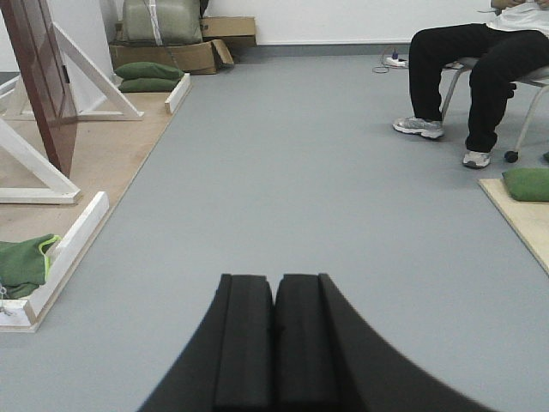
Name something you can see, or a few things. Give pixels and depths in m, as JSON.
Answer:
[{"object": "tall reddish-brown glossy wooden door", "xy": [35, 78], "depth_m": 1.724}]

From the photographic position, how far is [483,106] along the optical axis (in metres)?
1.97

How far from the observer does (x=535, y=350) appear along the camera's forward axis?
3.870 feet

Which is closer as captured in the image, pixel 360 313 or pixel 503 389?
pixel 503 389

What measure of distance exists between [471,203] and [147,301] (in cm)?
135.1

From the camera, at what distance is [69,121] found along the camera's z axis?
232.3 centimetres

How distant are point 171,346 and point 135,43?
285.1cm

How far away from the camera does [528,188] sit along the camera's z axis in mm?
1777

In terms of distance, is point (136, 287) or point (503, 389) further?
point (136, 287)

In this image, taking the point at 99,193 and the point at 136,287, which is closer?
the point at 136,287

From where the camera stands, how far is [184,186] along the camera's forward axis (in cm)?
197.7

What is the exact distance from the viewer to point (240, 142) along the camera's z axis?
94.35 inches

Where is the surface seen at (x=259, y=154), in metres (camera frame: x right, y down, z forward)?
(-0.074, -0.198, 2.265)

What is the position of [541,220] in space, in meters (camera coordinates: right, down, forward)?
(1.049, 0.114, 1.679)

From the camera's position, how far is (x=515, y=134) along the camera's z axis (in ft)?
7.92

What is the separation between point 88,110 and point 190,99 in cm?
67.5

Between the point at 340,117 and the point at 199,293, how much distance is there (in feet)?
5.46

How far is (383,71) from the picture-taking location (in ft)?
11.54
